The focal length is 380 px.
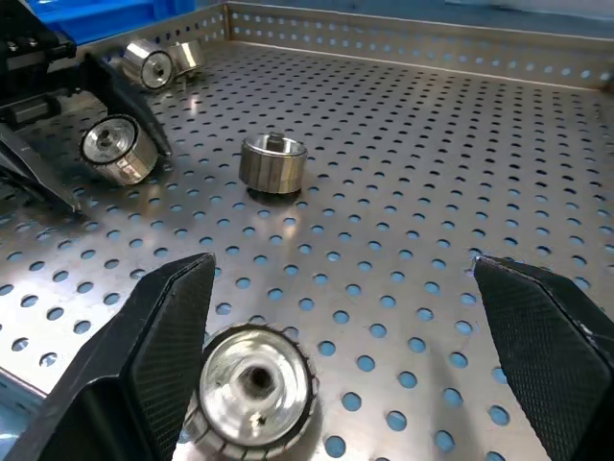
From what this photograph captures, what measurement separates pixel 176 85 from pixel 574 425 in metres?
0.425

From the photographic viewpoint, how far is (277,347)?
0.140 metres

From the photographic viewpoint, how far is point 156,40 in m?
0.434

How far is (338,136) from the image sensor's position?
313mm

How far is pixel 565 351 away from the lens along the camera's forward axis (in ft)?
0.219

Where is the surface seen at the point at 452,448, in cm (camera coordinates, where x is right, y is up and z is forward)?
(5.2, -7.6, 13.3)

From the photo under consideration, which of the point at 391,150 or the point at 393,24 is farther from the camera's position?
the point at 393,24

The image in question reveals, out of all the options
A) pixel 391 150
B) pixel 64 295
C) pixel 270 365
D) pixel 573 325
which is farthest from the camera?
pixel 391 150

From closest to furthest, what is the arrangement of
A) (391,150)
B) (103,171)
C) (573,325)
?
(573,325), (103,171), (391,150)

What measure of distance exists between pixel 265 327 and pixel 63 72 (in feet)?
0.770

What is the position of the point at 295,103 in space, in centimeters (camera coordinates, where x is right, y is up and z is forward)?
(-0.7, 12.5, 36.8)

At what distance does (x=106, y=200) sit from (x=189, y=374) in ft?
0.652

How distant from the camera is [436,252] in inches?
8.26

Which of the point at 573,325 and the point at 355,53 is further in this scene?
the point at 355,53

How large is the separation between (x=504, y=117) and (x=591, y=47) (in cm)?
14.2

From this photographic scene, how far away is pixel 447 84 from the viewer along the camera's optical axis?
15.97 inches

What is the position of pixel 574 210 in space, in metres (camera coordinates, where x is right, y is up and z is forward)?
(0.172, 0.014, 0.239)

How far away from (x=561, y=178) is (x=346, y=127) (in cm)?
16.7

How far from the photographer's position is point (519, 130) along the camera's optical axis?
328 mm

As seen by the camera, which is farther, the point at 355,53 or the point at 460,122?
the point at 355,53

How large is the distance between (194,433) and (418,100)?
351mm

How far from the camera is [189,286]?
8.4 cm

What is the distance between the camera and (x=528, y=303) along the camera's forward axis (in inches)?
3.12
